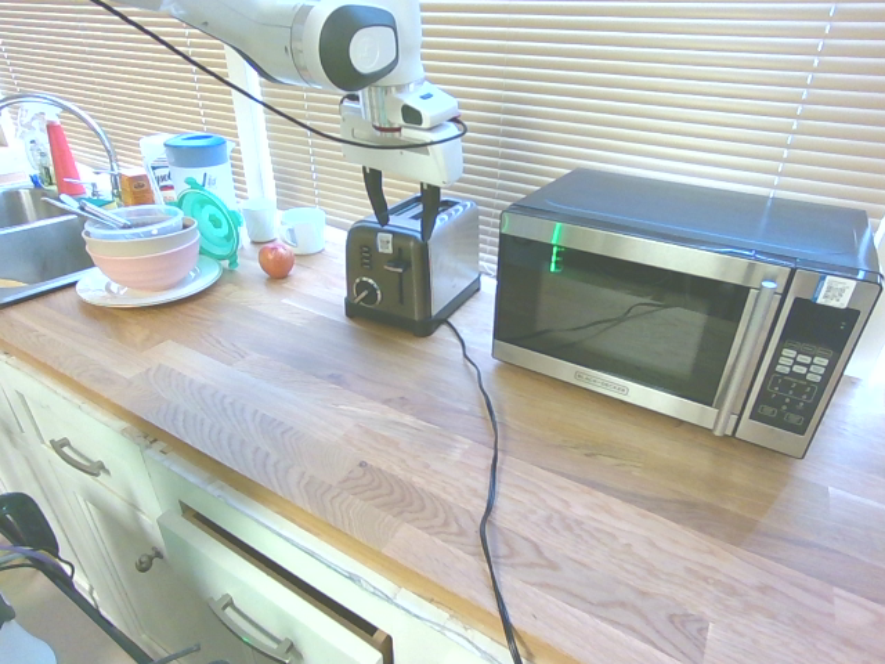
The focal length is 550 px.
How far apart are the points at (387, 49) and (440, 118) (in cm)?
10.0
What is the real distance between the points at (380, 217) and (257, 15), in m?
0.312
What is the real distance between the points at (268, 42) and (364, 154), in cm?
20.1
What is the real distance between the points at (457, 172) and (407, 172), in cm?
7.7
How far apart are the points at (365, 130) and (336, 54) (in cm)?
18.7
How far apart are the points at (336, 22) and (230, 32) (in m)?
0.126
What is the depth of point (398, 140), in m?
0.730
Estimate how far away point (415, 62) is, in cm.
66.8
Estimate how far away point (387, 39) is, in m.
0.602
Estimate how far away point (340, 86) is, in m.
0.601
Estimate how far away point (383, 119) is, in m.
0.693
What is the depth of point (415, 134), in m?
0.699
